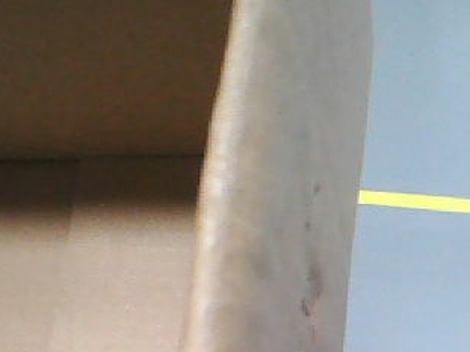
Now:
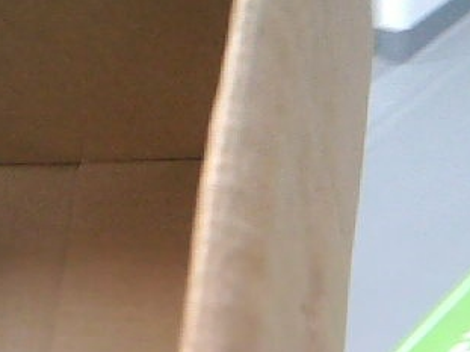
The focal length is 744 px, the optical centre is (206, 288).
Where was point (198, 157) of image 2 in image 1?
[199, 155]
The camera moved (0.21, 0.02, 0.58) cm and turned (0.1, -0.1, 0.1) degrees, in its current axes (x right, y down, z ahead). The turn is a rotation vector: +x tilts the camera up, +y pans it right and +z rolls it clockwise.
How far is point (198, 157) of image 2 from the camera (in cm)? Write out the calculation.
Same point in image 1: (199, 155)
Lens distortion: small
With the camera's turn undone = (199, 155) rotated by (-0.1, 0.1, -0.1) degrees = (200, 156)
Disparity in x = 200 − 198 = 2 px, too small to triangulate
Estimated depth ≈ 35.2 cm
